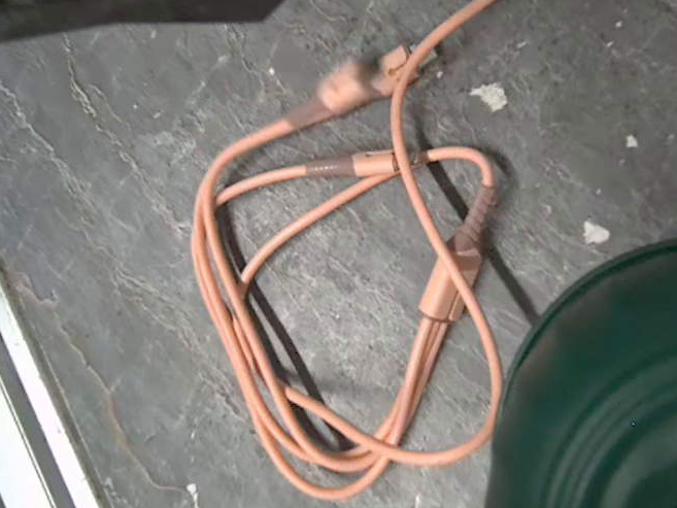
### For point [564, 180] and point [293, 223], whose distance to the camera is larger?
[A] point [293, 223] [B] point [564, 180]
A

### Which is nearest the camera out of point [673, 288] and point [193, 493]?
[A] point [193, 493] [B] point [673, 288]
B

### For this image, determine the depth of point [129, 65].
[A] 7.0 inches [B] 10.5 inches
B

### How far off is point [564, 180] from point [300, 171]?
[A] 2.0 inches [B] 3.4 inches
B

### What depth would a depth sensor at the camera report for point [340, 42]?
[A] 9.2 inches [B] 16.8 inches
A

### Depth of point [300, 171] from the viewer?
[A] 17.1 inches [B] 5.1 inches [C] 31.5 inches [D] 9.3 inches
D

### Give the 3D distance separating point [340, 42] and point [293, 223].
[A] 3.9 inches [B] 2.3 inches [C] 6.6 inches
B

